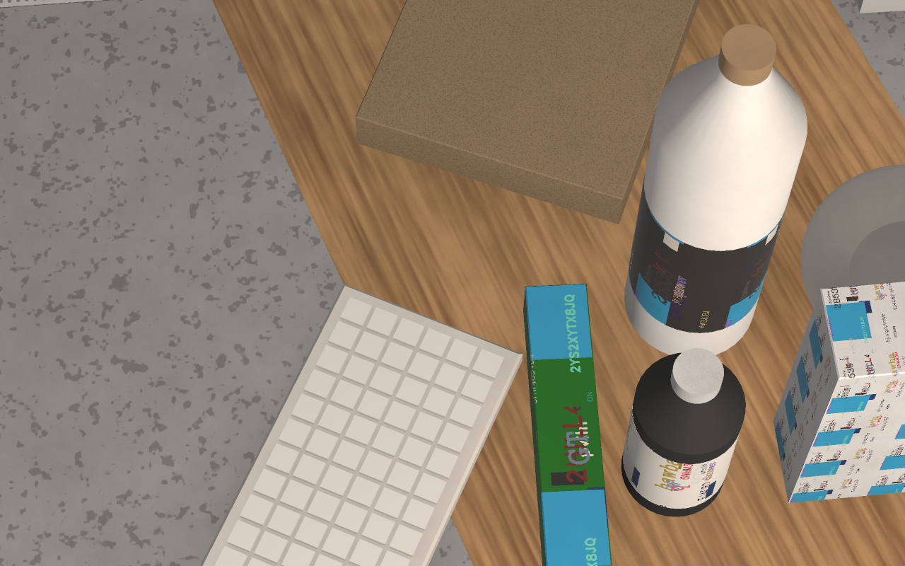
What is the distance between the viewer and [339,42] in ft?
5.080

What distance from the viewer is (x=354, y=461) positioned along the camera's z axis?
138.6 centimetres

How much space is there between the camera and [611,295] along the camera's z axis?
1459mm

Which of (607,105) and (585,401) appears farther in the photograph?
(607,105)

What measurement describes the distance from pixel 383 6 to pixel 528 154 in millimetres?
179

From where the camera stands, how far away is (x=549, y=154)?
4.809ft

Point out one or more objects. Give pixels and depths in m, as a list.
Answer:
- bottle (713, 196): 1.243 m

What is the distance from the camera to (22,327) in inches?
56.92

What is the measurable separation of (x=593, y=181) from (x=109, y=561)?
40.6 centimetres

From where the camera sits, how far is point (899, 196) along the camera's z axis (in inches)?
58.32

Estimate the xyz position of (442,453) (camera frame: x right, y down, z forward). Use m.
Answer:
(-0.007, 0.110, 1.388)

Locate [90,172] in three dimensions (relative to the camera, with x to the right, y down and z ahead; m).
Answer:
(-0.251, -0.076, 1.499)

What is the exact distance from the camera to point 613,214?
4.830ft

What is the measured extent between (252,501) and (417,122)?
0.288 metres

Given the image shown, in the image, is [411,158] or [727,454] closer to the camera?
[727,454]

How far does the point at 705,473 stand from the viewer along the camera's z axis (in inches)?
52.23

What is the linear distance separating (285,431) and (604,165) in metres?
0.282

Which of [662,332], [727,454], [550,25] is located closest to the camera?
[727,454]
